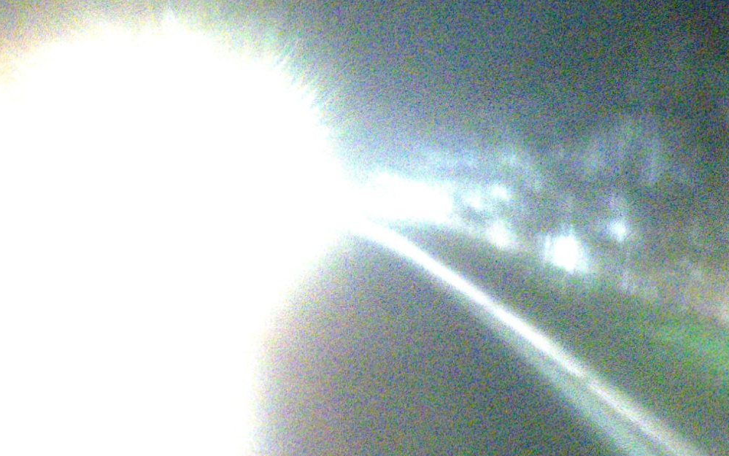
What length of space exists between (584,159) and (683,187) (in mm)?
9395

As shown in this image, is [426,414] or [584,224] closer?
[426,414]

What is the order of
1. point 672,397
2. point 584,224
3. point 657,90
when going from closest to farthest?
point 672,397, point 657,90, point 584,224

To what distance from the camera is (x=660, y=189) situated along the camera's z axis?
2526cm

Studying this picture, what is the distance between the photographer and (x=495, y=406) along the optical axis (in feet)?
52.2

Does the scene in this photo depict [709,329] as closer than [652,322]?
Yes

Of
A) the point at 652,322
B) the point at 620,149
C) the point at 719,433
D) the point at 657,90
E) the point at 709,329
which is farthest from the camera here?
the point at 620,149

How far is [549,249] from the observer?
35321 mm

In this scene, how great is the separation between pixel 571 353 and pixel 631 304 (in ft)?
11.8

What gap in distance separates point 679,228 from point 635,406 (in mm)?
7885

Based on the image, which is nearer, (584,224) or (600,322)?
(600,322)

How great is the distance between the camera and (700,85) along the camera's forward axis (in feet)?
76.1

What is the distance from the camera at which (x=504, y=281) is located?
99.8 ft

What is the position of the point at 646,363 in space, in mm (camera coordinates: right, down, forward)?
(1994, 954, 17700)

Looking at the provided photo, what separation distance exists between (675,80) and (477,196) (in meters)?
27.3

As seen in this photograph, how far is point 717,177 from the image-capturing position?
21.6 metres

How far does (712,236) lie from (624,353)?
10.1 feet

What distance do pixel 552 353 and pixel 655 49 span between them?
8302 millimetres

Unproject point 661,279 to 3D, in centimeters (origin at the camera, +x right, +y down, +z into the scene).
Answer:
(288, 50, 2422)

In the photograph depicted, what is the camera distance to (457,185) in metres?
53.2

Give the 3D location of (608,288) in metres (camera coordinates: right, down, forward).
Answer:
(2.58, 0.64, 26.42)

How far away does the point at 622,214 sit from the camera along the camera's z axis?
2817cm

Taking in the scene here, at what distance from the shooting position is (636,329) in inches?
814
